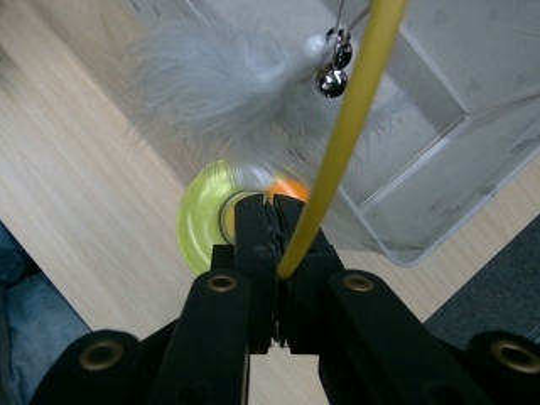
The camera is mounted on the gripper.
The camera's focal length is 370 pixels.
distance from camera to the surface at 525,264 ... 1206 mm
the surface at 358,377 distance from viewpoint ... 63 mm
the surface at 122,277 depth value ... 430 mm
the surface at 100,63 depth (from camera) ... 444 mm
